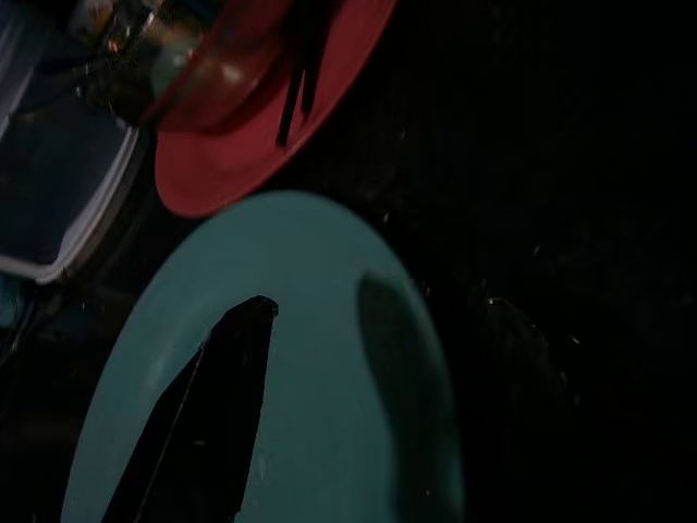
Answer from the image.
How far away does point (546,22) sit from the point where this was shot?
roughly 133 millimeters
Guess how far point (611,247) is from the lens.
roughly 103 millimeters
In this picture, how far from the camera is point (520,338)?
roughly 83 millimeters
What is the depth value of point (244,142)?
roughly 216 millimeters
